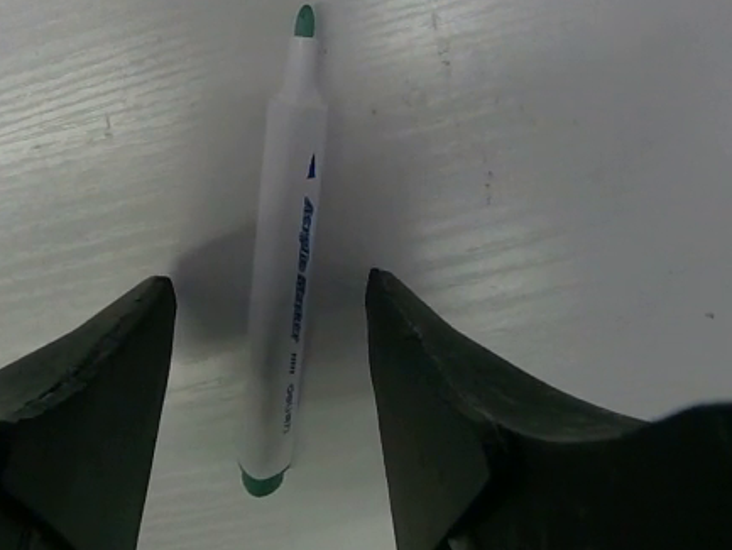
Question: dist the pen near 291,176 to the green cap near 257,486 (cm)? Return JSON.
Answer: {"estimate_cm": 7.4}

Question: For a two-finger grasp, how wide is the pen (cm)? Return JSON.
Answer: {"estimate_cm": 1.3}

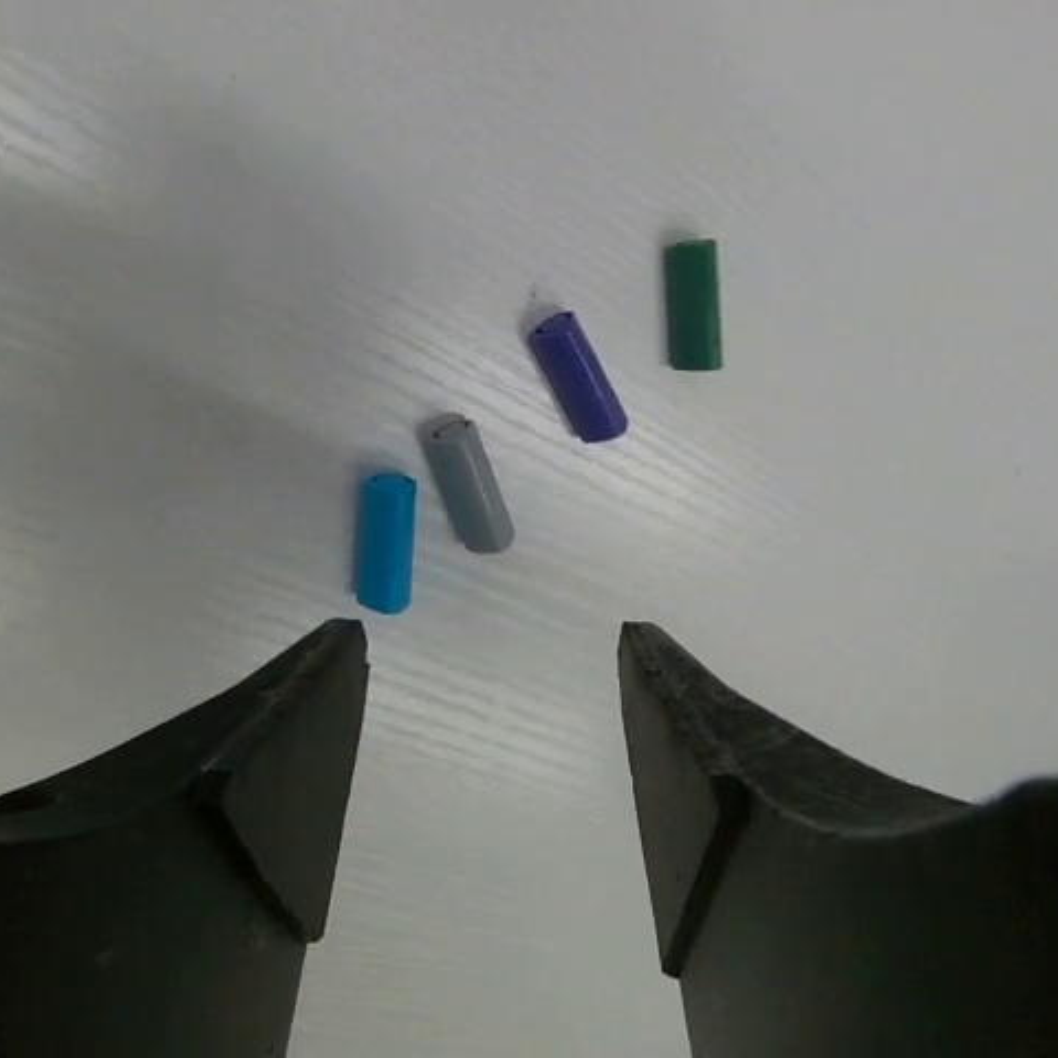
Question: For a two-finger grasp, how wide is the blue cap near 389,494 (cm)? Return JSON.
Answer: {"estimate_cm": 1.2}

